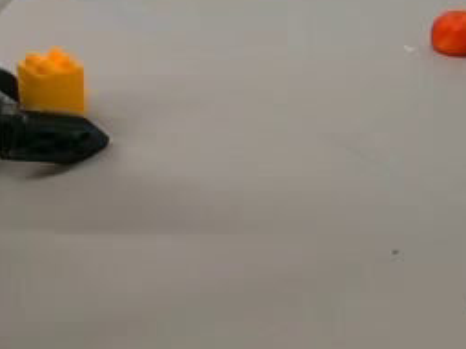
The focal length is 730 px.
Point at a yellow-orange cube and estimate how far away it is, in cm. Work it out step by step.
Pixel: (51, 80)
Edge pixels: (19, 84), (83, 79)
Size in pixels = √((83 − 19)² + (84 − 79)²) = 64 px
Actual size ≈ 3.6 cm
Depth = focal length × actual size / size in pixels = 730 × 3.6 / 64 = 41.1 cm
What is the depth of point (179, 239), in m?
0.342
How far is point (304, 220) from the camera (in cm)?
35.8
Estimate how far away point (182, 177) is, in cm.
39.2
